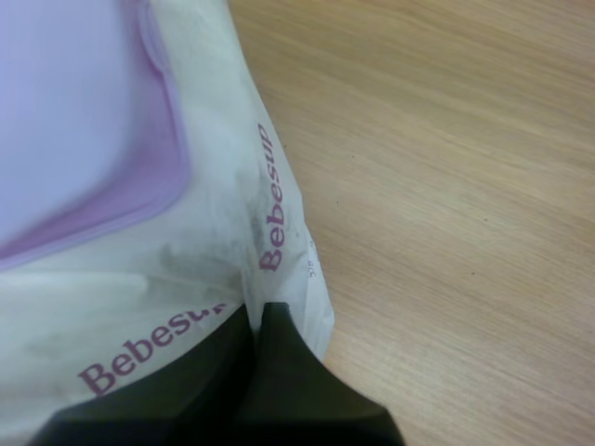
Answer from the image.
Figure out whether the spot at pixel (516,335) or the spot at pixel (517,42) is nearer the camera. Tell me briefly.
I'd say the spot at pixel (516,335).
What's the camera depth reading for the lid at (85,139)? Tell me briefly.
It's about 0.176 m away.
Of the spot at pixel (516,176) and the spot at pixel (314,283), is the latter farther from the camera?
Nope.
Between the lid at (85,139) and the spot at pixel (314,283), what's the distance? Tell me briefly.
Roughly 0.133 m in a straight line.
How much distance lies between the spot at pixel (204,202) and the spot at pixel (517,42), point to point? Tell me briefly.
Just about 0.209 m.
